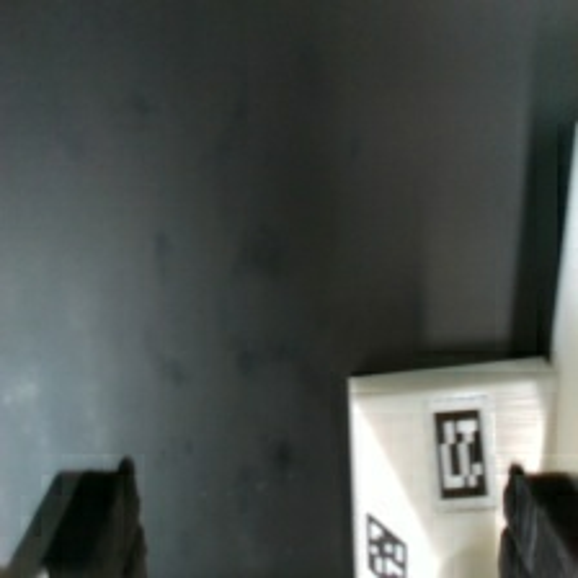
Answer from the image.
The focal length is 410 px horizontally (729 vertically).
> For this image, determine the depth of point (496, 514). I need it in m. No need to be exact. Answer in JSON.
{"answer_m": 0.17}
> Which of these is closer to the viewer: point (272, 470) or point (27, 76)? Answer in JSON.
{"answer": "point (27, 76)"}
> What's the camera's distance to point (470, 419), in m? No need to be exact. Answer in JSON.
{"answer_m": 0.17}
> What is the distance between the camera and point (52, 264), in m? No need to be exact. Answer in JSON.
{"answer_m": 0.17}
